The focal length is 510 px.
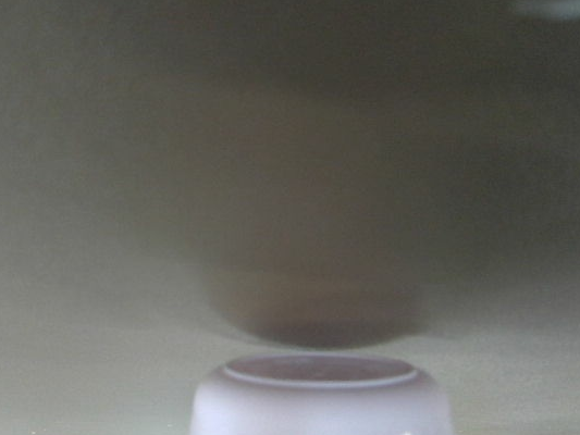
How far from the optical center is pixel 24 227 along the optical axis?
0.072 metres

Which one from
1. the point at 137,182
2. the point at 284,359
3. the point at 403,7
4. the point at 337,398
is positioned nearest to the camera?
the point at 403,7

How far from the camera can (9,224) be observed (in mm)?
71

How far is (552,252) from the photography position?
0.078 meters

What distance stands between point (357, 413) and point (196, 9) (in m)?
0.072

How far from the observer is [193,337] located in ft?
0.428

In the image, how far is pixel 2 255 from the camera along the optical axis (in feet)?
0.268

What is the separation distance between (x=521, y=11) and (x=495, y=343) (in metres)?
0.108

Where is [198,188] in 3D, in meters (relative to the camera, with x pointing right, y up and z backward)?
(-0.011, 0.004, -0.062)

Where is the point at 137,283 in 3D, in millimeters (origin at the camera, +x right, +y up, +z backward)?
(-28, -12, -93)

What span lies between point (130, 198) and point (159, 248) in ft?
0.052

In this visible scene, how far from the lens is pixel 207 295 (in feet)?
0.326

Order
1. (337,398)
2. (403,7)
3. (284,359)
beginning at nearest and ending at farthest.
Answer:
(403,7)
(337,398)
(284,359)

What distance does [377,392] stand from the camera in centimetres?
9.1

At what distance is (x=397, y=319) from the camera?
0.112 meters

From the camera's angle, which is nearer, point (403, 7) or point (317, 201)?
point (403, 7)

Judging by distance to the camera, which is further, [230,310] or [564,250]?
[230,310]

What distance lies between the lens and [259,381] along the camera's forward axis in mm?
94

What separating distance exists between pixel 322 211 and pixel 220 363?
10.7 centimetres

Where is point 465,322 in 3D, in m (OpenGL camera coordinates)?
(0.039, -0.023, -0.114)

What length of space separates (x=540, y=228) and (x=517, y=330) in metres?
0.056

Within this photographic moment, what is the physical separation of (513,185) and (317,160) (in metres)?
0.024

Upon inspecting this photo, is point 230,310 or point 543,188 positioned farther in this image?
point 230,310
